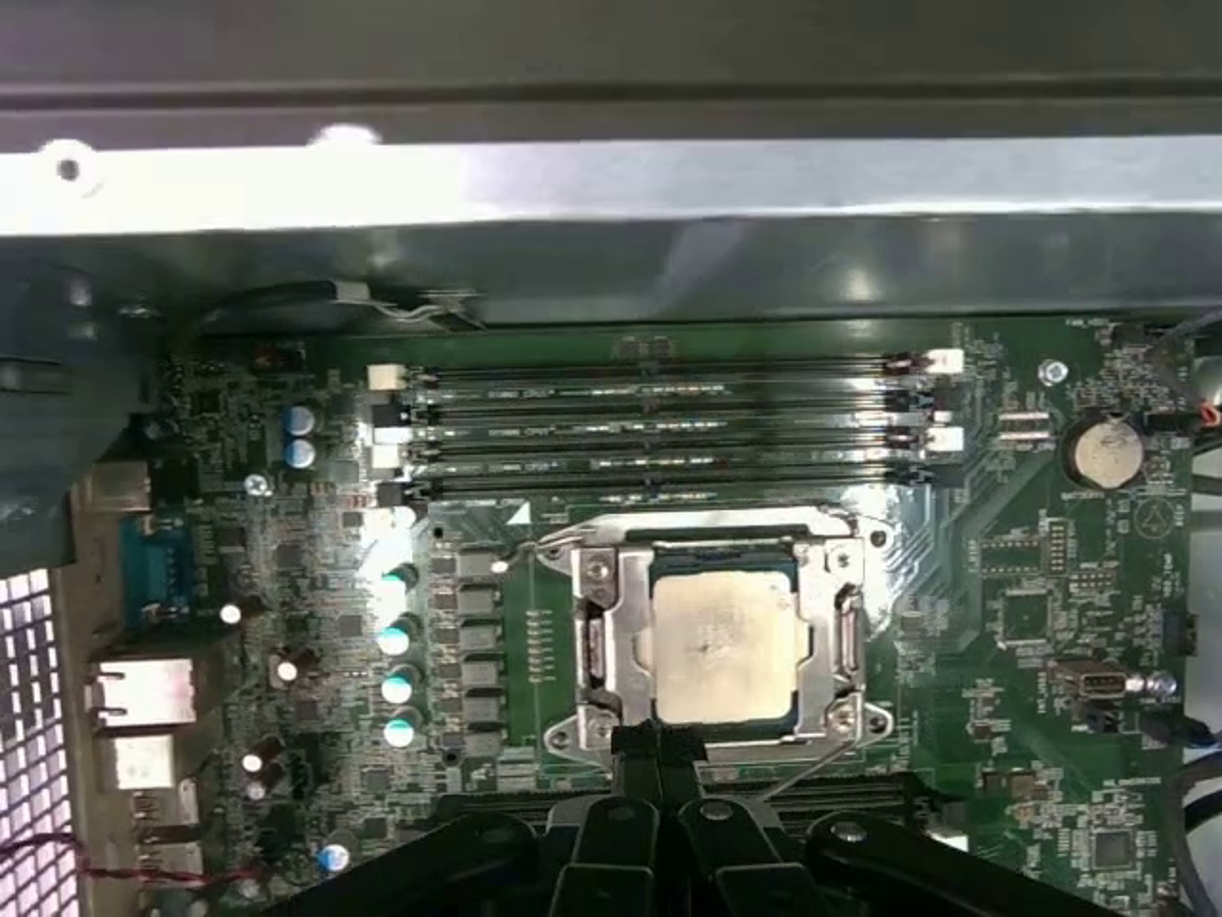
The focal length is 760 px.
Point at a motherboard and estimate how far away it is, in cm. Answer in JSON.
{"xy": [875, 553], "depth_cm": 22.3}
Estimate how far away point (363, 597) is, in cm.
21.8
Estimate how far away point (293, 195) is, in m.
0.064
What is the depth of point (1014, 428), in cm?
22.2
